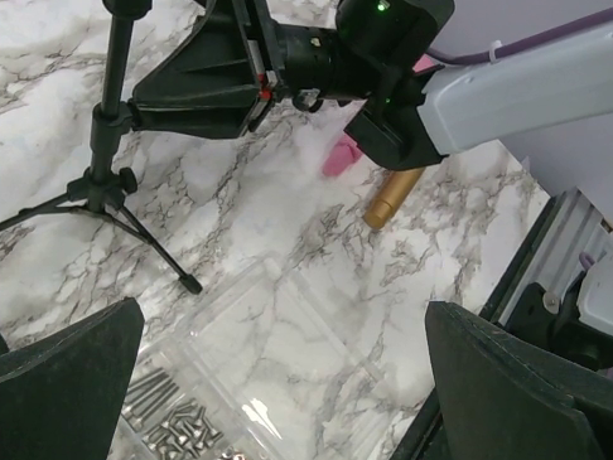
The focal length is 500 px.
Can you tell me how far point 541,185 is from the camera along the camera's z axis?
78.0 cm

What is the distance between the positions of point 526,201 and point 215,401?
0.52 m

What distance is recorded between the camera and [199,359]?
42.7 centimetres

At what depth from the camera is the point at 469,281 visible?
59.6cm

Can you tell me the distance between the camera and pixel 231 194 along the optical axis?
1.649ft

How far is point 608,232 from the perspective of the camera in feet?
2.47

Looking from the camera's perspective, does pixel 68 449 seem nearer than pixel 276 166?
Yes

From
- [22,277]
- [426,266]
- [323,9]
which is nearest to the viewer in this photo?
[22,277]

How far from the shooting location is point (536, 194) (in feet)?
2.34

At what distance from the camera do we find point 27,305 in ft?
1.27

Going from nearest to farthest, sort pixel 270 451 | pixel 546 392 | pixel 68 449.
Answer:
pixel 546 392 < pixel 68 449 < pixel 270 451

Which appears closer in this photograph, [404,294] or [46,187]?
[46,187]

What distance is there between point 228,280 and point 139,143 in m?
0.16

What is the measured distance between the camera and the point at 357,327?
50.7 cm

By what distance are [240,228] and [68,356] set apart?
15.41 inches

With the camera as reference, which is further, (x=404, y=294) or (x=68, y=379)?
(x=404, y=294)

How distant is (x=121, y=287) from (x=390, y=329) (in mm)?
273

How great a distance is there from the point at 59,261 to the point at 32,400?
14.10 inches

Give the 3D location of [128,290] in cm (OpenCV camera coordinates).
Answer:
(-15.4, 5.2, 42.4)

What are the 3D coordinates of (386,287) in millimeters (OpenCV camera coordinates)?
(88, 64, 540)

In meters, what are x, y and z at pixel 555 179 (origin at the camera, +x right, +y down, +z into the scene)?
(0.383, -0.077, 0.759)

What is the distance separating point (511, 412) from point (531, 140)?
738 mm

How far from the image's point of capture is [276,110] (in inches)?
22.41
